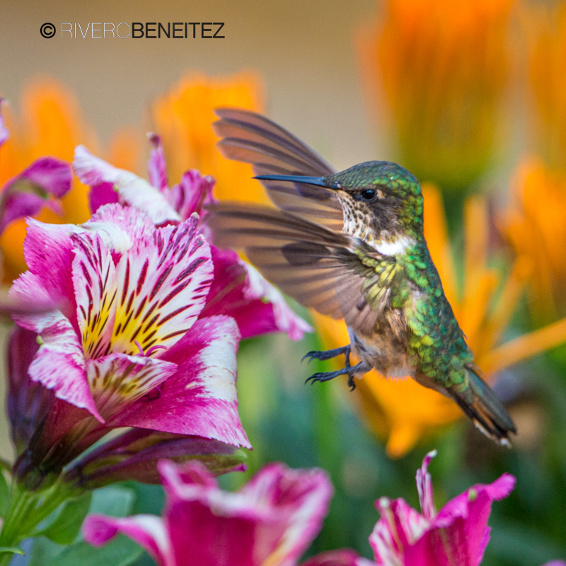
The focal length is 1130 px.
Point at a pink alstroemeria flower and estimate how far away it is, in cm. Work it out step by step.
Location: (124, 336)
Opposite edges: (107, 206), (139, 427)
Size in the image = sqrt((139 - 107)**2 + (427 - 206)**2) = 223 px
Real size ~ 3.6 cm
Depth = focal length * real size / size in the image = 1130 * 3.6 / 223 = 18.2 cm
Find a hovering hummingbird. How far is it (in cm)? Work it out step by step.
Location: (351, 260)
Opposite edges: (216, 110), (507, 444)
Size in the image = sqrt((507 - 216)**2 + (444 - 110)**2) = 443 px
Real size ~ 8.9 cm
Depth = focal length * real size / size in the image = 1130 * 8.9 / 443 = 22.7 cm
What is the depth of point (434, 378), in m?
0.24
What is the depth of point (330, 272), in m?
0.22
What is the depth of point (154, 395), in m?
0.18
